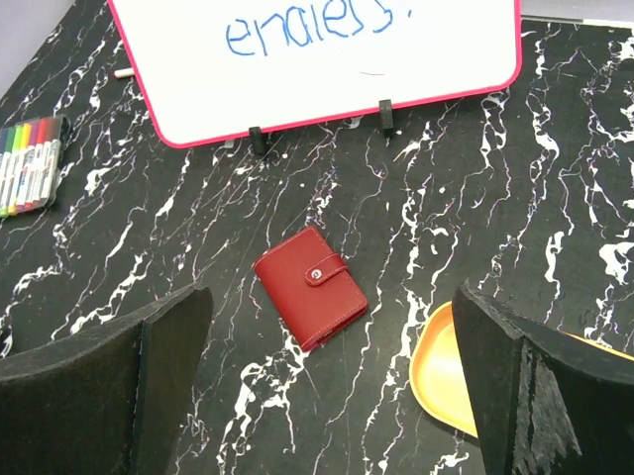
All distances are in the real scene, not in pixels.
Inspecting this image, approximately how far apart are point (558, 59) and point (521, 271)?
26.5 centimetres

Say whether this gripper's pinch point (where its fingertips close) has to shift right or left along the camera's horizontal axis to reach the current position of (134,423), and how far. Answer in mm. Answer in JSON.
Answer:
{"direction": "left", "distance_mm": 45}

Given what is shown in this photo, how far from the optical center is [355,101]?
47.4 centimetres

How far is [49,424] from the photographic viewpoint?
0.072m

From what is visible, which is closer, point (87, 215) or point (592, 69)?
point (592, 69)

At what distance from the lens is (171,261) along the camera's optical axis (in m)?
0.495

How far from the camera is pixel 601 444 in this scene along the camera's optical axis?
0.196 feet

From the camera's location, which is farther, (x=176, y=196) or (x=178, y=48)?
(x=176, y=196)

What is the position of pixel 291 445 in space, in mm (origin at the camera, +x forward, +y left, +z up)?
(382, 22, -186)

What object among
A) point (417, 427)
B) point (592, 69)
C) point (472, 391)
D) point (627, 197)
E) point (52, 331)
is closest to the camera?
point (472, 391)

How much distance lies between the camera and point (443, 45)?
43.5 cm

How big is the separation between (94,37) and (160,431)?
2.518 ft

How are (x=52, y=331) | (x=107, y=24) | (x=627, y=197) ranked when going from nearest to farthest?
(x=627, y=197) → (x=52, y=331) → (x=107, y=24)

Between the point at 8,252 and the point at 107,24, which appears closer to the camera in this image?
the point at 8,252

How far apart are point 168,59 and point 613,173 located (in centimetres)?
48.5

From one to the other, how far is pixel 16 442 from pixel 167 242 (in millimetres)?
460

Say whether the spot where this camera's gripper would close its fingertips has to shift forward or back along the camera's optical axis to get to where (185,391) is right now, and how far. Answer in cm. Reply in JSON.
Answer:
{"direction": "back", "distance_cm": 2.0}

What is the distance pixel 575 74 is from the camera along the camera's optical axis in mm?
457

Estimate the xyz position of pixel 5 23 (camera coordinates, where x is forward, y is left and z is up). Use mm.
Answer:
(716, 489, 338)

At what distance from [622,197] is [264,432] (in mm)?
405

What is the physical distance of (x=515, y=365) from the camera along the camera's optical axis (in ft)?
0.297

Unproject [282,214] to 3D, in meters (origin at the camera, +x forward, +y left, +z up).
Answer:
(0.483, 0.037, 0.026)

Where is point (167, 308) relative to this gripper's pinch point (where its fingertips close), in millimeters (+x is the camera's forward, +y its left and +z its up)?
(-30, 44, 0)

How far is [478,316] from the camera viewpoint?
0.377ft

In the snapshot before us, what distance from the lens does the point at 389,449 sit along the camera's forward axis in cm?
35.9

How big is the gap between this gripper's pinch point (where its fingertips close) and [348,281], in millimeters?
262

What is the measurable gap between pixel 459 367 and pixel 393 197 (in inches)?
7.30
